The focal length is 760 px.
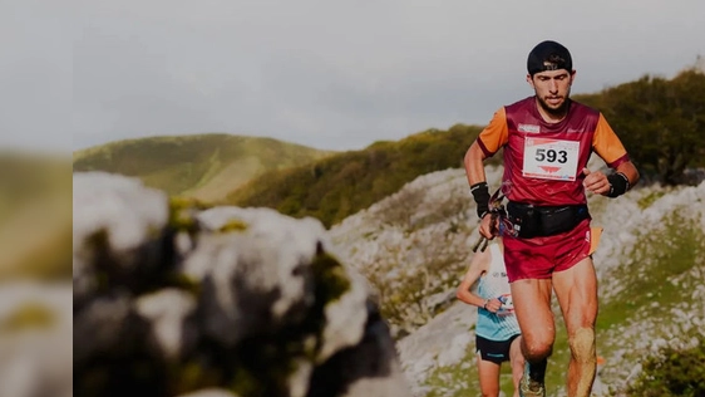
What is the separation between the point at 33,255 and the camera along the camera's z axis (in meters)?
2.74

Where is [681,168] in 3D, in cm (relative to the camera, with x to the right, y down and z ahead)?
(798, -65, 1744)

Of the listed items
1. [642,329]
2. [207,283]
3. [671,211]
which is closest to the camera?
[207,283]

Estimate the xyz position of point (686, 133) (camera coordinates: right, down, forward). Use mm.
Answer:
(7999, -1490, 17132)

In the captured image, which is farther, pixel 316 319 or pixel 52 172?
pixel 316 319

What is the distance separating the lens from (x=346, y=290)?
3514 mm

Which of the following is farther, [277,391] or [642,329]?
[642,329]

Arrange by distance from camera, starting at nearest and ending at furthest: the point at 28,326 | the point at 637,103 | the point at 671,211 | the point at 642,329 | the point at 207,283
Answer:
the point at 28,326
the point at 207,283
the point at 642,329
the point at 671,211
the point at 637,103

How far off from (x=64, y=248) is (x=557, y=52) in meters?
3.29

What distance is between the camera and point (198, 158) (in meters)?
7.61

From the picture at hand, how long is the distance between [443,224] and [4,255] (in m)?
17.3

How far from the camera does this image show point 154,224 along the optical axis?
3.16m

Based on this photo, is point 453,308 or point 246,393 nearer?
point 246,393

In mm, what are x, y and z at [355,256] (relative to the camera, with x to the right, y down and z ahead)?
(167, 1439, 19828)

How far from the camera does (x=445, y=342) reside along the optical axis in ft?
39.6

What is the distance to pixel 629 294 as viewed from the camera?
11468mm

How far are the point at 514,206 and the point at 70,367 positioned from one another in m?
3.19

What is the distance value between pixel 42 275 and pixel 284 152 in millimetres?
12433

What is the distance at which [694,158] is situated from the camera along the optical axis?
1758 cm

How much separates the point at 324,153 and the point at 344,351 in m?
28.9

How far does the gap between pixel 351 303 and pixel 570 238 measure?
89.1 inches

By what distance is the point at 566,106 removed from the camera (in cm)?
504

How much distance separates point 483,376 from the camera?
6.74 meters
